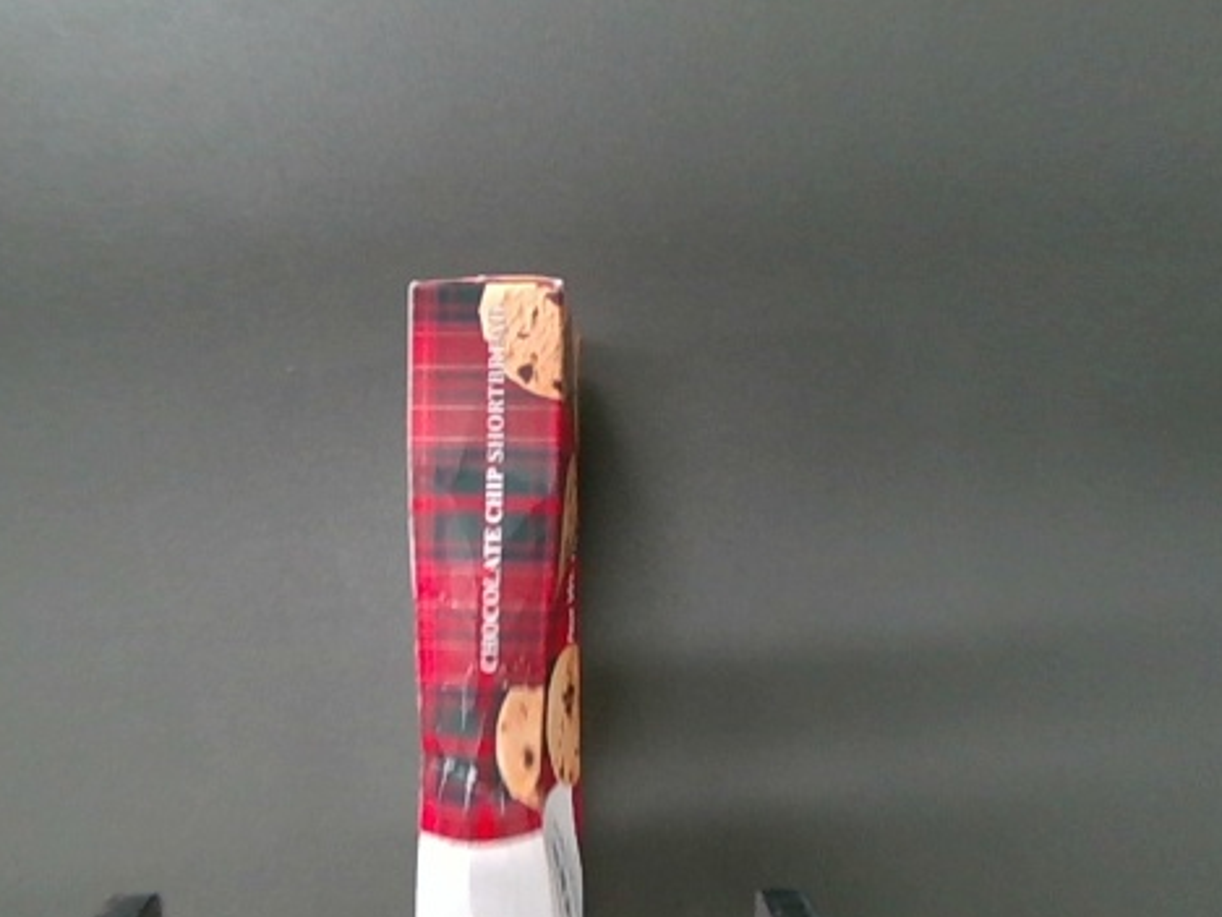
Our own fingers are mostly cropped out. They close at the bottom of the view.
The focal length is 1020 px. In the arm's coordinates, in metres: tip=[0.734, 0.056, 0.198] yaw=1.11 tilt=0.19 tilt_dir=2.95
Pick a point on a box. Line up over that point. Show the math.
Box: pixel (494, 346)
Where the gripper would land: (497, 777)
Offset right in the picture ≈ 0.001 m
Offset up in the picture ≈ 0.110 m
Picture right, in the arm's axes = (cos(yaw), sin(yaw)) = (cos(1.11), sin(1.11)) = (0.445, 0.896)
Picture up, in the arm's axes = (-sin(yaw), cos(yaw)) = (-0.896, 0.445)
Move = offset right * picture right + offset up * picture up = 0.001 * (0.445, 0.896) + 0.110 * (-0.896, 0.445) = (-0.098, 0.050) m
Target = tip + move = (0.734, 0.056) + (-0.098, 0.050) = (0.636, 0.106) m
Length of the move = sqrt((-0.098)^2 + 0.050^2) = 0.110 m
Lined up before the move (within 0.02 m)? 0.110 >= 0.02, so no
